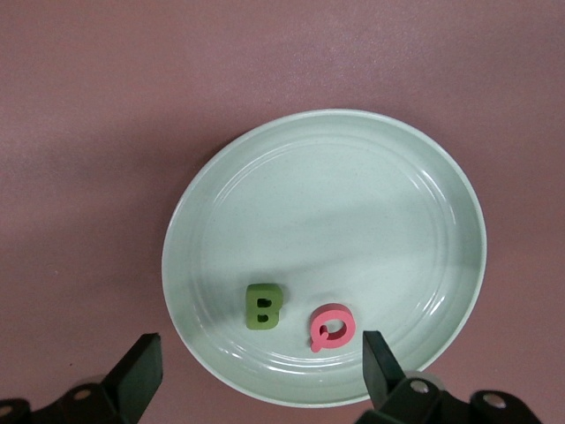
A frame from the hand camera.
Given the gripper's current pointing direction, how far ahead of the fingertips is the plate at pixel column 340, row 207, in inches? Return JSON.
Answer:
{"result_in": 2.4}
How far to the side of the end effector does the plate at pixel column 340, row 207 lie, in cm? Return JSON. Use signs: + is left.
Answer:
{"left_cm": -4.7}
